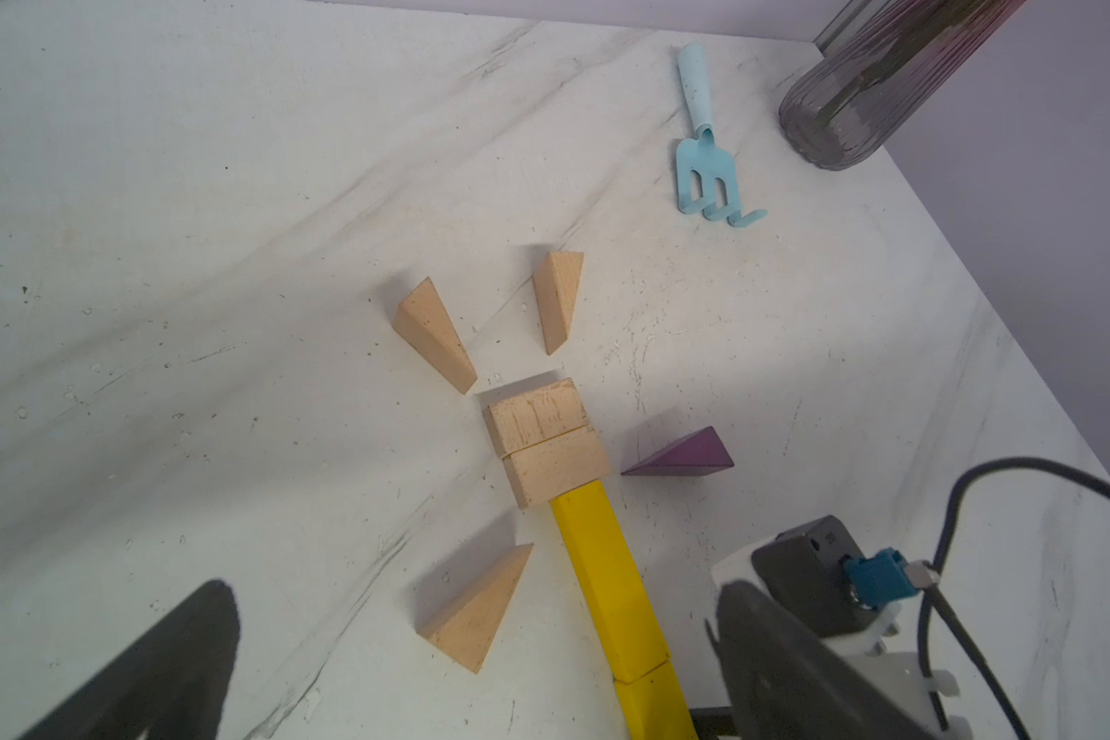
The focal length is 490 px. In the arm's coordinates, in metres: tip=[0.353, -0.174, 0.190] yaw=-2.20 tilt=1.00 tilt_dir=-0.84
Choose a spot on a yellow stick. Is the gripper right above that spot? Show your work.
Yellow stick: at (615, 582)
Spot straight below the gripper: (380, 613)
Gap right in the image: about 0.125 m
Gap up in the image: about 0.013 m
Image right, in the arm's axes = (cos(yaw), sin(yaw)) = (cos(-2.20), sin(-2.20)) = (-0.589, -0.808)
Image up, in the arm's axes = (-sin(yaw), cos(yaw)) = (0.808, -0.589)
Move = gap right * image right + gap up * image up = 0.125 * (-0.589, -0.808) + 0.013 * (0.808, -0.589) = (-0.063, -0.109) m
New position = tip + move = (0.353, -0.174) + (-0.063, -0.109) = (0.290, -0.283) m
Length of the move = sqrt((-0.063)^2 + (-0.109)^2) = 0.126 m
Lined up (within 0.02 m)? 0.126 >= 0.02, so no
